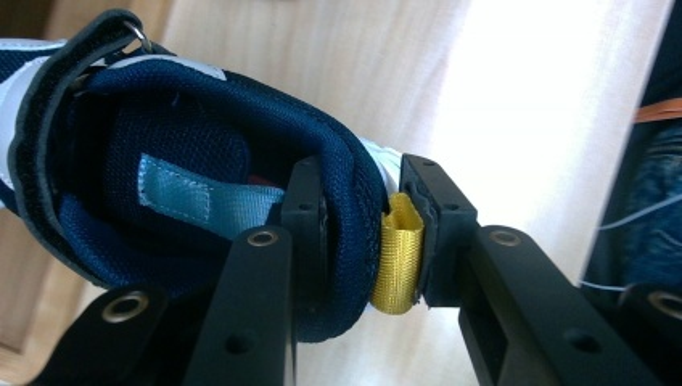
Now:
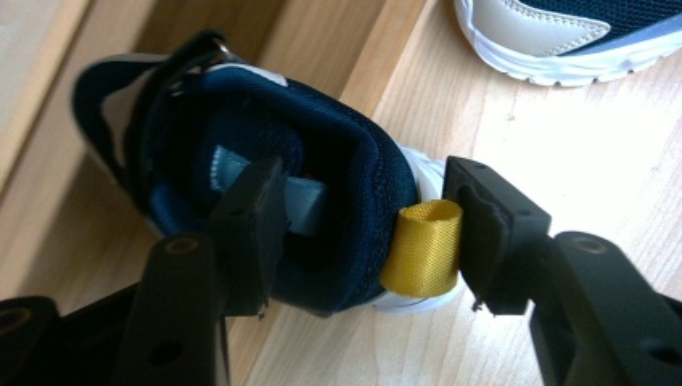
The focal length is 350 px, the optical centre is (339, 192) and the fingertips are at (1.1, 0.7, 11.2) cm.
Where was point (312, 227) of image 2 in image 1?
[37, 87]
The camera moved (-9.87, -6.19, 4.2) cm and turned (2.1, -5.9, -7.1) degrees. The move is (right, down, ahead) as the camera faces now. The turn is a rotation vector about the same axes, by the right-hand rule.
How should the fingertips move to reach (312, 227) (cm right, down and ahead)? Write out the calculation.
In image 1: (37, 87)
Lens distortion: small
Corrected for the turn = (37, 87) rotated by (-2.1, 5.9, 7.1) degrees = (111, 77)
Parallax in x = 111 − 312 = -201 px
Pixels from centre = 111 − 339 = -228 px
Depth = (focal length × move right − pixels from centre × move ahead) ÷ parallax = (350 × (-9.87) − (-228) × 4.2) ÷ (-201) = (-3454.5 − (-957.6)) ÷ (-201) = -2496.9 ÷ (-201) = 12.4 cm
Right of the camera = (x − centre x) × depth ÷ focal length = (312 − 339) × 12.4 ÷ 350 = -1.0 cm
Down from the camera = (y − centre y) × depth ÷ focal length = (227 − 192) × 12.4 ÷ 350 = 1.2 cm
Offset = (right, down, depth) − fingertips = (-1.0, 1.2, 12.4) − (1.1, 0.7, 11.2) = (-2.1, 0.5, 1.2) cm
Would closing now pinch that exact spot? maybe
